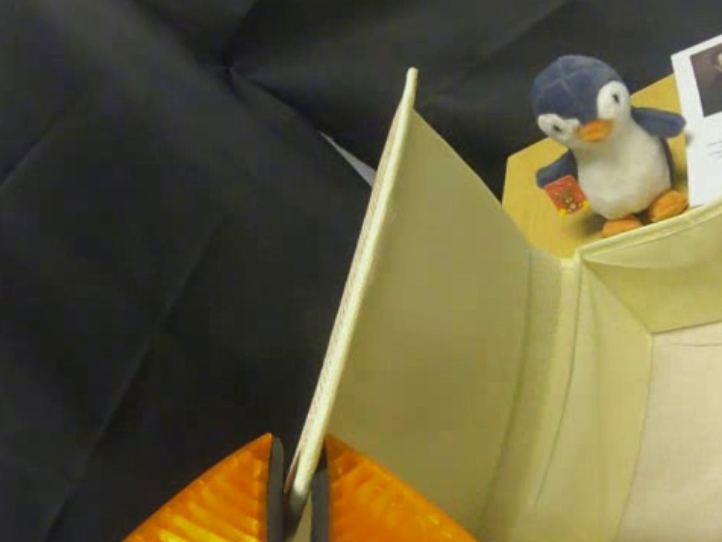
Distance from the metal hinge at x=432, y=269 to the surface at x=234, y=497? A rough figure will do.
There isn't a metal hinge in this view.

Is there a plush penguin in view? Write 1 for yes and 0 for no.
1

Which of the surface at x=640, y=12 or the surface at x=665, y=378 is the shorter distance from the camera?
the surface at x=665, y=378

